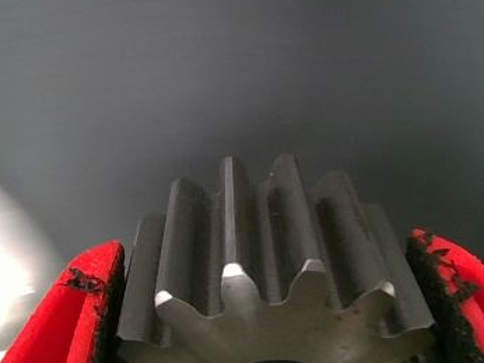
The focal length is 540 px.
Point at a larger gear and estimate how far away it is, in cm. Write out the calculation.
Pixel: (274, 332)
Opposite edges: (123, 305), (425, 305)
Size in pixels = 425 - 123 = 302 px
Actual size ≈ 4.3 cm
Depth = focal length · actual size / size in pixels = 540 · 4.3 / 302 = 7.7 cm
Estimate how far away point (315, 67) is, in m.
0.151
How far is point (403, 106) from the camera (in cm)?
15.7
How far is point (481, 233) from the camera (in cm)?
16.9
